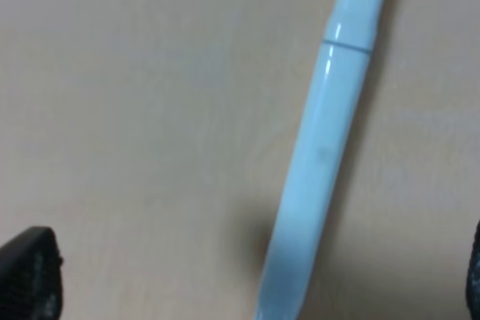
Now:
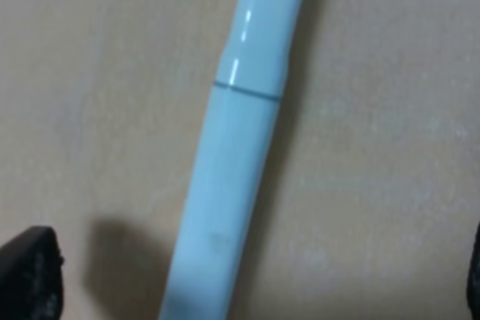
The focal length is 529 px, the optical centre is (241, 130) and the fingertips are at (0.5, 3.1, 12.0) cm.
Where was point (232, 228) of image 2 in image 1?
[333, 144]
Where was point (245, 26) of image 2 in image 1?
out of view
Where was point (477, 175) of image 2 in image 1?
out of view
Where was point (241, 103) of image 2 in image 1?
[342, 55]
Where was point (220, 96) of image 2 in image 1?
[327, 50]
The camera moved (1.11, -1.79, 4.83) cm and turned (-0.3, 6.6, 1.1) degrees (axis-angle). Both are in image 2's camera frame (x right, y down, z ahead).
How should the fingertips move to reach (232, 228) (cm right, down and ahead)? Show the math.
Match in image 1: (333, 144)
Lens distortion: small
Corrected for the turn = (333, 144) rotated by (0.3, -6.6, -1.1) degrees = (271, 140)
Disparity in y = 140 - 228 = -88 px
Pixels from centre = 140 - 130 = 10 px
Depth = (focal length * move down - pixels from centre * move ahead) / disparity = (529 * (-1.79) - 10 * 4.83) / (-88) = (-946.91 - 48.3) / (-88) = -995.21 / (-88) = 11.3 cm
Right of the camera = (x - centre x) * depth / focal length = (232 - 241) * 11.3 / 529 = -0.2 cm
Down from the camera = (y - centre y) * depth / focal length = (228 - 130) * 11.3 / 529 = 2.1 cm
Offset = (right, down, depth) - fingertips = (-0.2, 2.1, 11.3) - (0.5, 3.1, 12.0) = (-0.7, -1.0, -0.7) cm
Between the fingers? maybe
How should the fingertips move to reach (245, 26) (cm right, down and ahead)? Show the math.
Match in image 1: out of view, so can't triangulate
Estimated depth ≈ 11.1 cm
Right of the camera = (x - centre x) * depth / focal length = (245 - 241) * 11.1 / 529 = 0.1 cm
Down from the camera = (y - centre y) * depth / focal length = (26 - 130) * 11.1 / 529 = -2.2 cm
Offset = (right, down, depth) - fingertips = (0.1, -2.2, 11.1) - (0.5, 3.1, 12.0) = (-0.4, -5.3, -0.9) cm
Between the fingers? no
